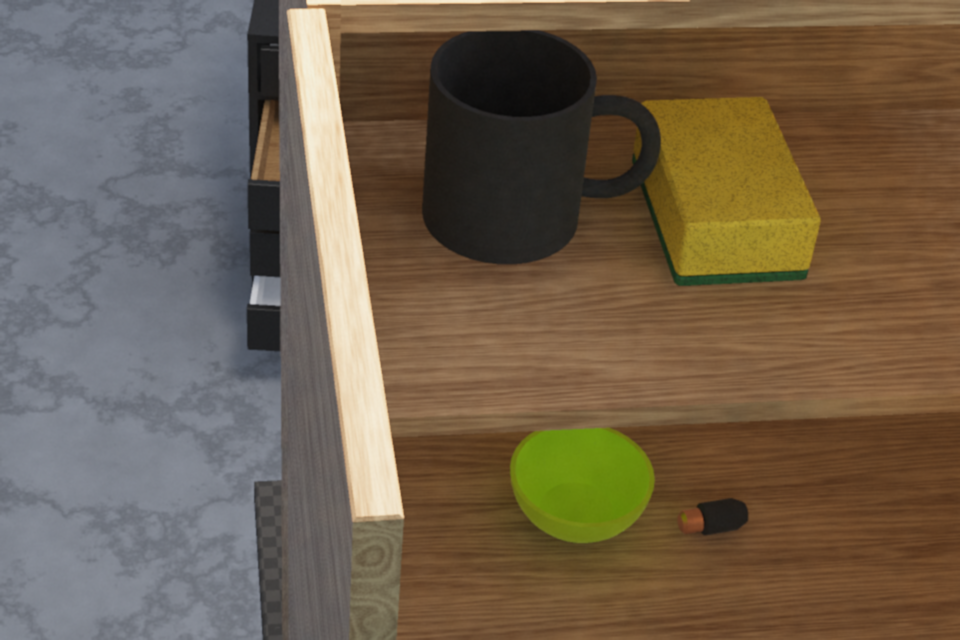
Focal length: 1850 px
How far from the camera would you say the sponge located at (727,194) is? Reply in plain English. The camera depth at the sponge located at (727,194) is 92.5 cm.
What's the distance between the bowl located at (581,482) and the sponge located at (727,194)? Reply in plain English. The 3D distance between the bowl located at (581,482) and the sponge located at (727,194) comes to 26.5 cm.
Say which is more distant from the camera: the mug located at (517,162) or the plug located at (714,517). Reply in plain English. In terms of distance to the camera, between the mug located at (517,162) and the plug located at (714,517) the larger belongs to the plug.
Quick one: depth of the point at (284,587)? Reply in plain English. Looking through the camera, the point at (284,587) is about 121.9 cm away.
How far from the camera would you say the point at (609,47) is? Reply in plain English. The point at (609,47) lies at roughly 100.7 cm from the camera.
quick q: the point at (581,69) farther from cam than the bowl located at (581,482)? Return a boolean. false
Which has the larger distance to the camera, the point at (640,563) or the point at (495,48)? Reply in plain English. Depth comparison of the point at (640,563) and the point at (495,48): the farther is the point at (640,563).
